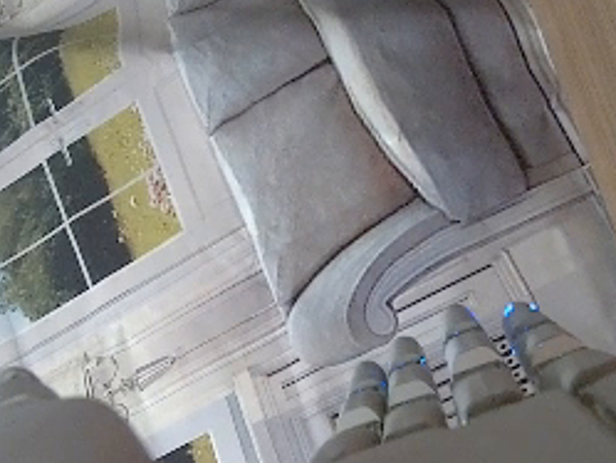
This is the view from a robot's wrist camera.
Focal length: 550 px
> Compute the depth of the point at (290, 100) in camera coordinates. In cm, please. Use a full sentence.
The estimated depth of the point at (290, 100) from the camera is 59cm.
> How far back from the lens is the point at (303, 365), in cm? Use a full sentence.
The point at (303, 365) lies at roughly 53cm from the camera.
> How far into the scene is the point at (367, 199), counting from the camera, in cm? Use a full sentence.
From where the picture was taken, the point at (367, 199) is about 55cm away.
